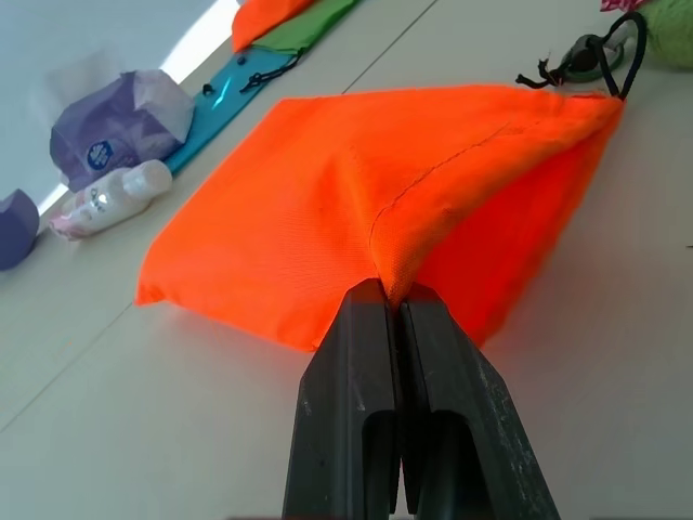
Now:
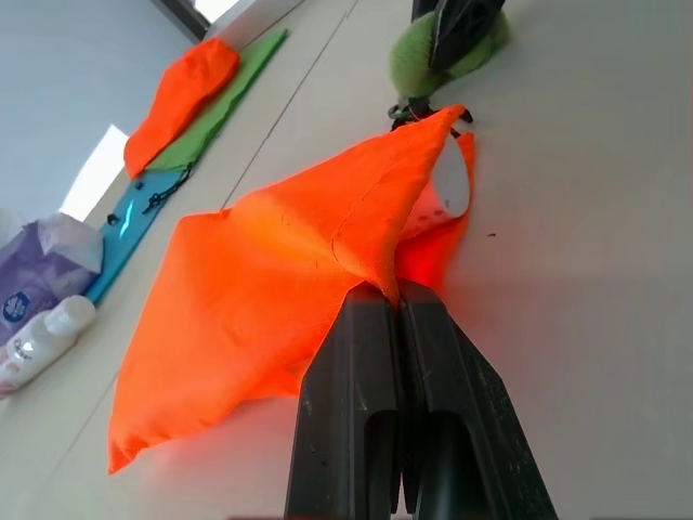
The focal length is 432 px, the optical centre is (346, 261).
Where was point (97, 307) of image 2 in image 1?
[175, 178]
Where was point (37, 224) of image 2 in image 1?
[134, 75]
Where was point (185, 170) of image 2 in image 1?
[295, 55]
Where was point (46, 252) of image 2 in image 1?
[137, 107]
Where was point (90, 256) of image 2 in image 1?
[178, 123]
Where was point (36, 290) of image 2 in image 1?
[121, 144]
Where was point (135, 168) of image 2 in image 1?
[241, 41]
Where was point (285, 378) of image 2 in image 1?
hidden
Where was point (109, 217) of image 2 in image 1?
[205, 87]
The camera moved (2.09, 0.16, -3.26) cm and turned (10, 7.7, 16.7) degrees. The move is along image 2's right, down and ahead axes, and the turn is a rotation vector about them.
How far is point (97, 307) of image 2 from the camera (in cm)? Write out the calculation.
Match in image 1: (175, 178)
Lens distortion: small
Without the rotation = (175, 178) rotated by (-10, -7.7, -16.7) degrees = (99, 315)
Parallax in y = 315 - 307 = 8 px, too small to triangulate
Depth by eye: about 38.0 cm
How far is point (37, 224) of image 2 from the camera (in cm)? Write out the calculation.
Match in image 1: (134, 75)
Lens distortion: small
Without the rotation = (134, 75) rotated by (-10, -7.7, -16.7) degrees = (33, 224)
Parallax in x = 33 - 37 = -4 px, too small to triangulate
Depth by eye: about 41.2 cm
